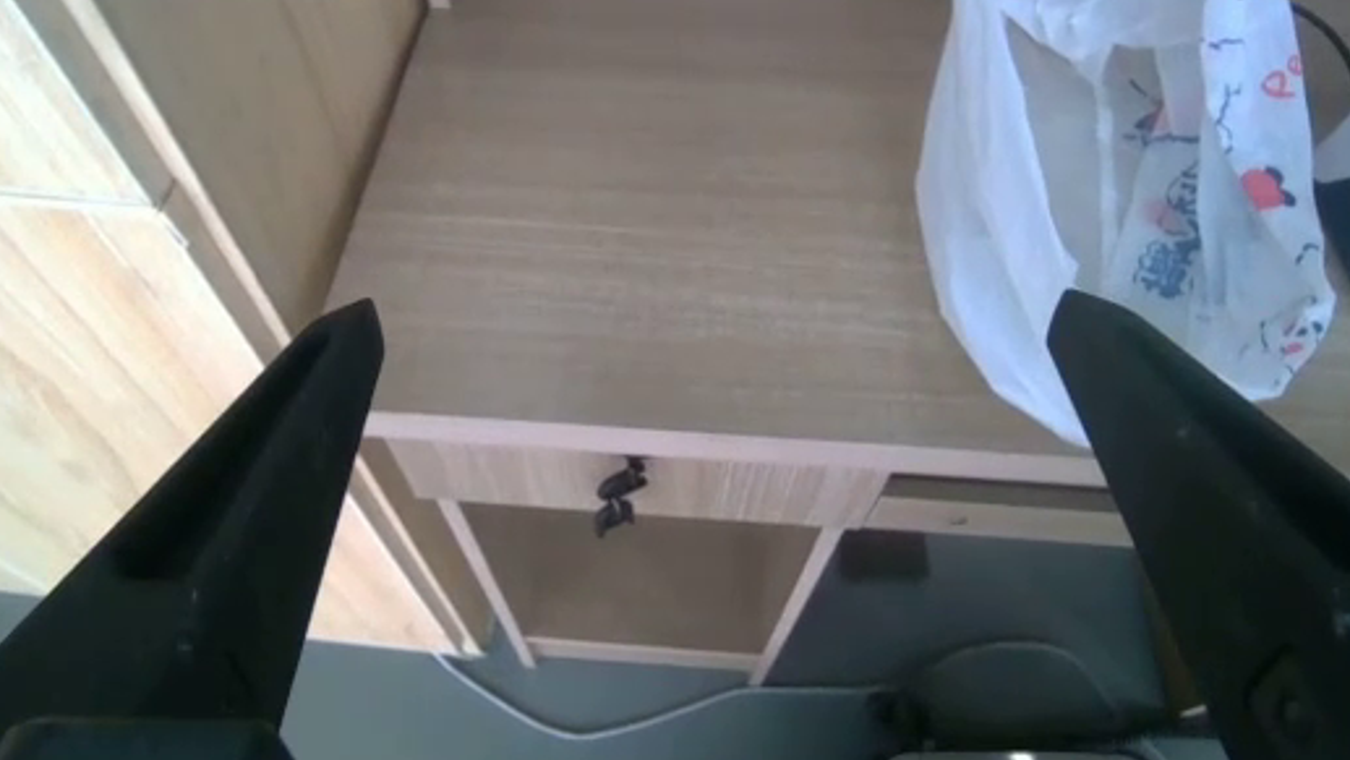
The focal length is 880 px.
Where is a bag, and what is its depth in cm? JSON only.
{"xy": [1116, 142], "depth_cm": 53.2}
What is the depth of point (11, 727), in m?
0.07
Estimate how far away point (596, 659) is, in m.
1.06
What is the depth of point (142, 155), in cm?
35.2
